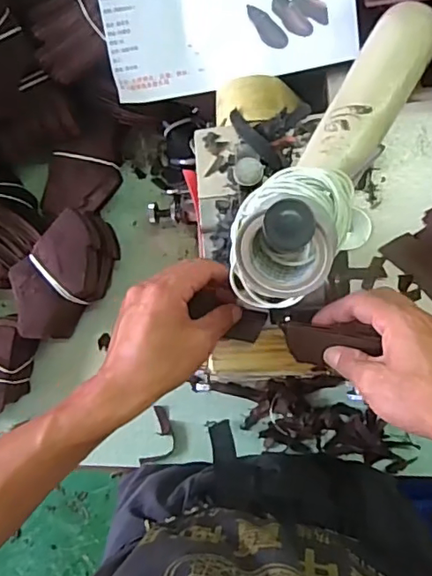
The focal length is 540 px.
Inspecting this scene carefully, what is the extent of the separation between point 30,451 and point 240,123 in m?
0.306

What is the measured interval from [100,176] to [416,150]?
1.020 ft

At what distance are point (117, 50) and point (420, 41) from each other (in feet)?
0.827

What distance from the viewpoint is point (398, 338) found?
35.1 centimetres

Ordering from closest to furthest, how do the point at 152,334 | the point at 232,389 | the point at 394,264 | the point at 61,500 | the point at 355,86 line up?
the point at 355,86, the point at 152,334, the point at 394,264, the point at 232,389, the point at 61,500

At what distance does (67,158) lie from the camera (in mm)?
579

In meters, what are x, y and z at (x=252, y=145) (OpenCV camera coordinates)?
(0.030, -0.118, 0.457)

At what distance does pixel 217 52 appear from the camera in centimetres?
47.9

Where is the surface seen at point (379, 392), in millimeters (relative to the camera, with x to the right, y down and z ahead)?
(104, 68, 345)

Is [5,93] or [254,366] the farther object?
[5,93]

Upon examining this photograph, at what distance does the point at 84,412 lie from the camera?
1.191 feet

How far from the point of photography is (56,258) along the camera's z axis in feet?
1.763

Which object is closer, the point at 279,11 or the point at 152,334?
the point at 152,334

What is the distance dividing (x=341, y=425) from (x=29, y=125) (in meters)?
0.455

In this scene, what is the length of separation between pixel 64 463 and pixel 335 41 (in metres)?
0.394

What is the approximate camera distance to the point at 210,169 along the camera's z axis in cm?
46.4

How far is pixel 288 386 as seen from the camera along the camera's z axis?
1.911ft

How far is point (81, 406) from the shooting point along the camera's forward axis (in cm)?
36.6

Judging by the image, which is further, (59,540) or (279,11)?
(59,540)

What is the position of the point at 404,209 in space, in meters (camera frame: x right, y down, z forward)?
(0.152, -0.063, 0.447)

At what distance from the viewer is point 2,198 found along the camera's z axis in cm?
57.1

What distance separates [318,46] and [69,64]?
0.229 metres

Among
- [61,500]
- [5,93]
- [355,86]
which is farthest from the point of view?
[61,500]
